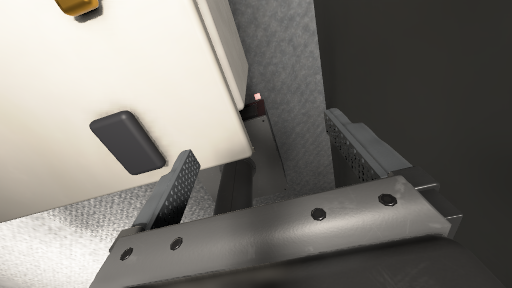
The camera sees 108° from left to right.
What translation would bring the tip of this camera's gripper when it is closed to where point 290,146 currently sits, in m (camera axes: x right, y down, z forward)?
(0.239, 0.020, 1.139)

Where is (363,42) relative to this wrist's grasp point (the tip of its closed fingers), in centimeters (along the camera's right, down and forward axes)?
(11.0, -10.2, 3.7)

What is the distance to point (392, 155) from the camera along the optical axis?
0.280 ft

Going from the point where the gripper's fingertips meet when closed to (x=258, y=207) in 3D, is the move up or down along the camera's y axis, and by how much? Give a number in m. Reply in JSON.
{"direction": "down", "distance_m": 0.026}

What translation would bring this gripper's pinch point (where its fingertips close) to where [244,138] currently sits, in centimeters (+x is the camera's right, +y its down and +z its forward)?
(-2.6, -0.9, 24.8)

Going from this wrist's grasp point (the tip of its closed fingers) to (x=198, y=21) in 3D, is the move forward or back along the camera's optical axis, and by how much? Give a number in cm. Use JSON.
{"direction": "forward", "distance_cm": 13.6}

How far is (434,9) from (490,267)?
164 millimetres

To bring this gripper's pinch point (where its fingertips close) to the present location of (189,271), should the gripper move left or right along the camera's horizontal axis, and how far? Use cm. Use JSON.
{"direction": "left", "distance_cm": 2.1}

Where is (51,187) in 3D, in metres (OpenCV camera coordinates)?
(-0.510, 0.108, 0.464)

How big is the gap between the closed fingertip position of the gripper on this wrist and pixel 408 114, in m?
0.128

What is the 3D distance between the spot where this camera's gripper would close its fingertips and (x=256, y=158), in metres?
0.821

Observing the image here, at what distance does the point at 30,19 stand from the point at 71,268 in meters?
3.016

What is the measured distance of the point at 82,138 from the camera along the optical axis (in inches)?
15.43

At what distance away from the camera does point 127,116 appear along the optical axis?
1.129 feet

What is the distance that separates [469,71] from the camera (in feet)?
0.328

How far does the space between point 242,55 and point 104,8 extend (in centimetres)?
60.7

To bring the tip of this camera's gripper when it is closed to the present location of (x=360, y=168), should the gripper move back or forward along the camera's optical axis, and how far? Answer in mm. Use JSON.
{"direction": "back", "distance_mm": 56}

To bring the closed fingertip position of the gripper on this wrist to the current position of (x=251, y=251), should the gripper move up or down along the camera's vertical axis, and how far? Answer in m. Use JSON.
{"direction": "down", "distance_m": 0.035}

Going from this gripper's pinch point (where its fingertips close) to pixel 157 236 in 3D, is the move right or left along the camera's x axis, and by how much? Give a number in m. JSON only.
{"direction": "left", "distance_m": 0.039}

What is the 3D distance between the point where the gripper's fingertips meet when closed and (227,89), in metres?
0.228
